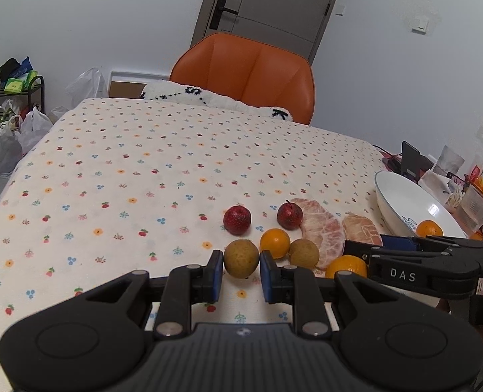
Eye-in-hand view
Can you estimate how far the round brown fruit at pixel (x=241, y=258) is from point (x=257, y=154)?
1: 0.226 metres 2: 0.105 metres
1
Can you estimate how far point (x=269, y=240) is from point (x=122, y=301)?
1: 0.286 metres 2: 0.068 metres 3: 0.033 metres 4: 0.139 metres
4
Can you estimate how far point (x=347, y=131) is from point (x=325, y=273)?
1: 1.334 metres 2: 2.270 metres 3: 0.784 metres
1
